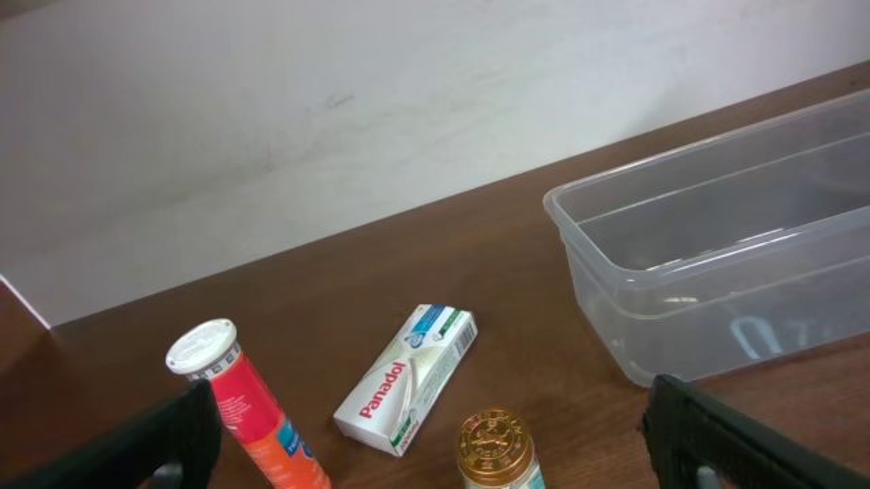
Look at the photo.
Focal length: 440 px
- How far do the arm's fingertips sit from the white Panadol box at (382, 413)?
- 20.9 centimeters
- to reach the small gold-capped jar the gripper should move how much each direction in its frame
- 2.9 centimeters to the right, 10.9 centimeters down, 7.0 centimeters forward
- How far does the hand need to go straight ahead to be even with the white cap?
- 8.7 centimeters
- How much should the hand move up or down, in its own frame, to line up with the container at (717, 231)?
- 7.5 centimeters down
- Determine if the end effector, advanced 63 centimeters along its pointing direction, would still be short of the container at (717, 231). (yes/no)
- No
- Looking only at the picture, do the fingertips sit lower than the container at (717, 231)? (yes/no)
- Yes
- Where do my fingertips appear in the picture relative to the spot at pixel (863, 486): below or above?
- Above
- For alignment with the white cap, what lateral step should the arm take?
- 10.8 centimeters to the left
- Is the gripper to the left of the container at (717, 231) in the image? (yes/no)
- Yes
